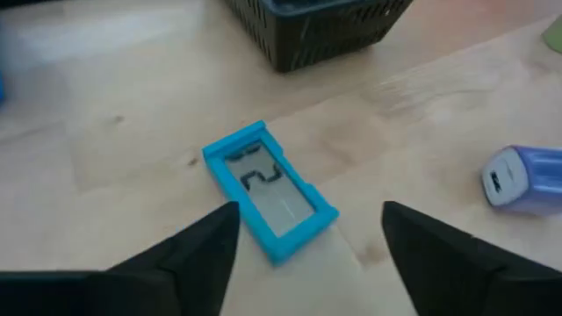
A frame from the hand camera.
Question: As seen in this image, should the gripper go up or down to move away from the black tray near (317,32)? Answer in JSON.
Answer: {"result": "down"}

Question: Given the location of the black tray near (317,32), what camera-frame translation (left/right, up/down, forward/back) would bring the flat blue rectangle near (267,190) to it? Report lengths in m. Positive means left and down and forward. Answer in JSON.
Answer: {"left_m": -0.026, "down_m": -0.084, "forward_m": 0.026}

